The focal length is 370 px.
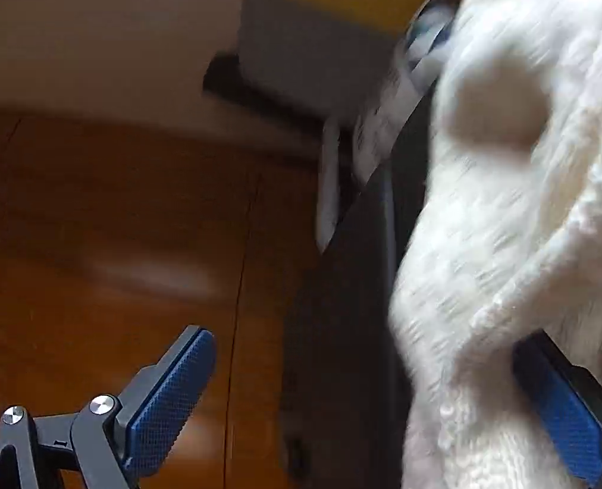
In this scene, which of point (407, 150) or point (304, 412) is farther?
point (304, 412)

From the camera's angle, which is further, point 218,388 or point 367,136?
point 218,388

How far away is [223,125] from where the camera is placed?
149.5 centimetres

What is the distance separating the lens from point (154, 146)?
1542 millimetres

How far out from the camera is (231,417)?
3.715 ft

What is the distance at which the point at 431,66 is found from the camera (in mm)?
556

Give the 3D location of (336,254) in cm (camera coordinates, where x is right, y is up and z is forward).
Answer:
(6.3, -1.9, 64.9)

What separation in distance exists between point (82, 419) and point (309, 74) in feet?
3.305

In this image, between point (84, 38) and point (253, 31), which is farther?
point (84, 38)

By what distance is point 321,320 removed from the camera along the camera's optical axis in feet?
2.262

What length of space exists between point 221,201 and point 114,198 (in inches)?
18.49

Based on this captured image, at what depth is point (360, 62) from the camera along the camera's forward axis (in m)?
0.848

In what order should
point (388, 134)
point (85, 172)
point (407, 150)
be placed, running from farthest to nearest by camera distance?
point (85, 172) > point (388, 134) > point (407, 150)

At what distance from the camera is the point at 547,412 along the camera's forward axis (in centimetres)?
7.5

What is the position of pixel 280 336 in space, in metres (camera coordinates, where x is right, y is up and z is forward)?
(-0.080, -0.333, 1.304)

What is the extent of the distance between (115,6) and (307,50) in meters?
0.794

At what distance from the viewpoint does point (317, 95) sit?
0.992 m

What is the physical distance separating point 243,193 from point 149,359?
2.580ft

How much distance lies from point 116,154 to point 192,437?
1200 millimetres

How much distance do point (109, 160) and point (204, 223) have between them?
556mm

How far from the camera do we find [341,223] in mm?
638

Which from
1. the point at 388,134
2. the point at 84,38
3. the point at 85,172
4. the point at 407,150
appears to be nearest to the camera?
the point at 407,150

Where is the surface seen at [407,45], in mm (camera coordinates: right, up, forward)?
(202, 395, 626)
